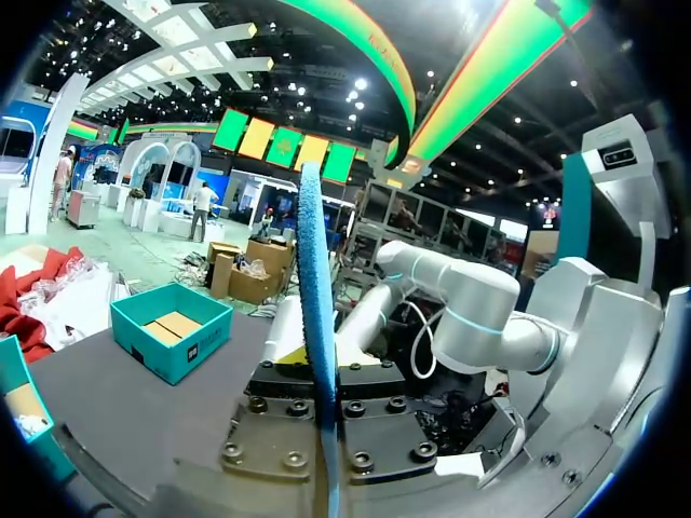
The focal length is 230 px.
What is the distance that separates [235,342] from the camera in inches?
31.47

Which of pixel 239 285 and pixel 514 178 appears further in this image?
pixel 514 178

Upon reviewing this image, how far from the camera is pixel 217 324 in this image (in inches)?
26.64

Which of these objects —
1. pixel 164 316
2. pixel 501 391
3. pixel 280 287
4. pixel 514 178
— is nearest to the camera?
pixel 164 316

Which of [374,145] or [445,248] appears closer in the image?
[445,248]

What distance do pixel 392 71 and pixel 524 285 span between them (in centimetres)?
597.0

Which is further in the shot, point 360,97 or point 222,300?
point 360,97

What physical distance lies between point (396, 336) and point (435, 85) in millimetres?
5499

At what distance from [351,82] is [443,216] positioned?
15.390 feet

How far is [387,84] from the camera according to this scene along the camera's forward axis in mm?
3883

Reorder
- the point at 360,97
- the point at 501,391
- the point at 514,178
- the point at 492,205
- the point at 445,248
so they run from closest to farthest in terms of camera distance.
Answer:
the point at 501,391, the point at 445,248, the point at 360,97, the point at 514,178, the point at 492,205

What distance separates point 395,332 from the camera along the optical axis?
7.660ft

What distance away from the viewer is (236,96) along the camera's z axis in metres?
5.936

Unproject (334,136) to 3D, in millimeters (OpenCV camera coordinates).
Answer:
(-58, -4076, 7008)

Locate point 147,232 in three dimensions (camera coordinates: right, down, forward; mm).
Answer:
(-4466, -573, 4040)

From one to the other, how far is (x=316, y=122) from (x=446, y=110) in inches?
172.23

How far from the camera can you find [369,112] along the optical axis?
5.574 metres

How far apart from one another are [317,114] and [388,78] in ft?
11.162

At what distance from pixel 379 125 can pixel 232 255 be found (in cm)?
561.6

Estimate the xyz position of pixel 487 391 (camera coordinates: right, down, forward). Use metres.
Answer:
(1.370, 1.217, 1.456)

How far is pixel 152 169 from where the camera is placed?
14.383 feet

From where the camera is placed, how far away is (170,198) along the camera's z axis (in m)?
4.509

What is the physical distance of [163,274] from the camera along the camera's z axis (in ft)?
8.652
